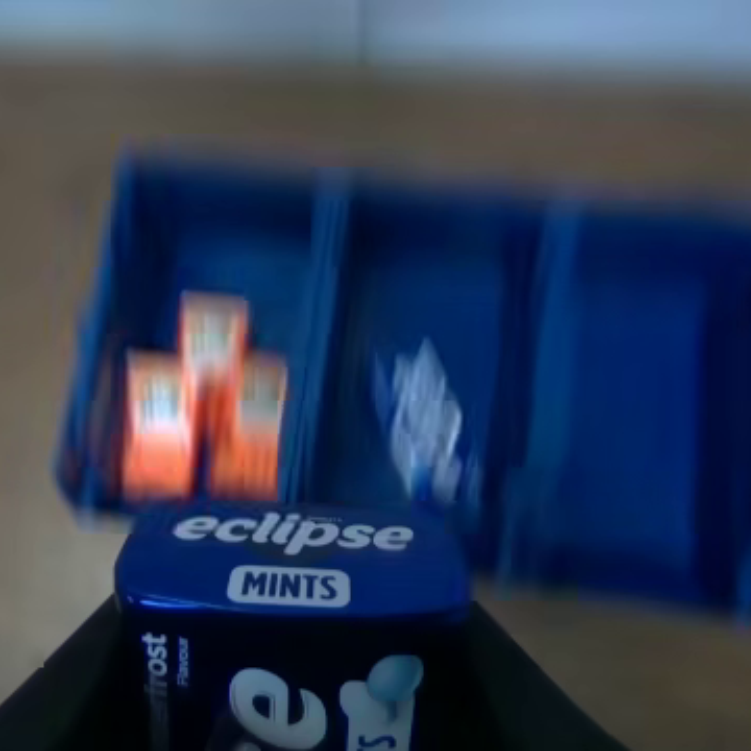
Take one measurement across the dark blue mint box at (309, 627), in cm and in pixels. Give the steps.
Real span ≈ 3.4 cm
Edges: (124, 627), (459, 627)
Span in pixels = 459 − 124 = 335 px
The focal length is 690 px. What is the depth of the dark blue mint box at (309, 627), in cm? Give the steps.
Depth = focal length × real span ÷ span in pixels = 690 × 3.4 ÷ 335 = 7.0 cm
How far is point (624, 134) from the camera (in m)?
0.387
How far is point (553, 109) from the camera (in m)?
0.393
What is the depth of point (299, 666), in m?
0.068
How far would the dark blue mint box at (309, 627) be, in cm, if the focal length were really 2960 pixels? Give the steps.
Depth = focal length × real span ÷ span in pixels = 2960 × 3.4 ÷ 335 = 30.0 cm
